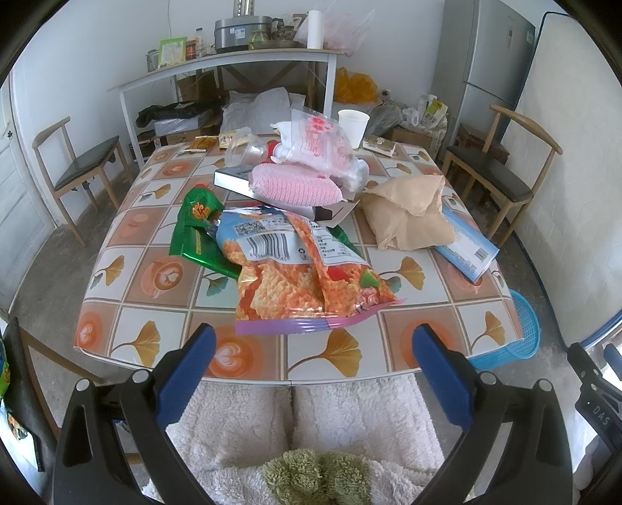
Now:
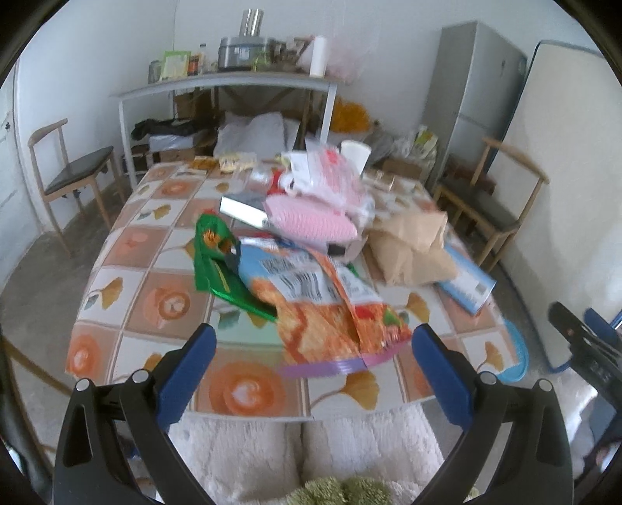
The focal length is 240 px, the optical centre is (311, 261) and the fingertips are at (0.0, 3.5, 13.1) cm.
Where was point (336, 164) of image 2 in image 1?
[322, 130]
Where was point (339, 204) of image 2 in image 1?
[324, 168]
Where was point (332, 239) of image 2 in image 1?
[315, 203]
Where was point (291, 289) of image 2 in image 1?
[254, 249]
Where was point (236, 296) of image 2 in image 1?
[209, 260]
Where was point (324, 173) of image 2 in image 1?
[307, 139]
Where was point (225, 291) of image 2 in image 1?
[198, 254]
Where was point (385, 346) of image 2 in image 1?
[358, 308]
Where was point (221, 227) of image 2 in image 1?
[211, 200]
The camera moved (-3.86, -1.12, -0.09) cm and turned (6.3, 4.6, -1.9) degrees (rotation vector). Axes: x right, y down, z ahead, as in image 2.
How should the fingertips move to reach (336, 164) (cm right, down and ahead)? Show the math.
Same point in image 1: (322, 130)
Lens distortion: noticeable, but triangulation still works here
Corrected for the turn = (322, 130) rotated by (-6.3, -4.6, 1.9) degrees = (306, 163)
Shift in x = 306 − 336 = -30 px
Pixels from centre = 306 − 311 = -5 px
Depth = (focal length × move right − pixels from centre × move ahead) / shift = (240 × (-3.86) − (-5) × (-0.09)) / (-30) = (-926.4 − 0.45) / (-30) = -926.85 / (-30) = 30.9 cm
Right of the camera ≈ 3.5 cm
Down from the camera ≈ -13.4 cm
From the fingertips = (right, down, depth) − fingertips = (3.5, -13.4, 30.9) − (0.0, 3.5, 13.1) = (3.5, -16.9, 17.8) cm
If I closed now, would that point be between the fingertips? no
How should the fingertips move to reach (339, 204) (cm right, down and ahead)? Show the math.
Same point in image 1: (324, 168)
Lens distortion: small
Corrected for the turn = (324, 168) rotated by (-6.3, -4.6, 1.9) degrees = (307, 197)
Shift in x = 307 − 339 = -32 px
Pixels from centre = 307 − 311 = -4 px
Depth = (focal length × move right − pixels from centre × move ahead) / shift = (240 × (-3.86) − (-4) × (-0.09)) / (-32) = (-926.4 − 0.36) / (-32) = -926.76 / (-32) = 29.0 cm
Right of the camera ≈ 3.5 cm
Down from the camera ≈ -7.1 cm
From the fingertips = (right, down, depth) − fingertips = (3.5, -7.1, 29.0) − (0.0, 3.5, 13.1) = (3.5, -10.6, 15.9) cm
If I closed now, would that point be between the fingertips? no
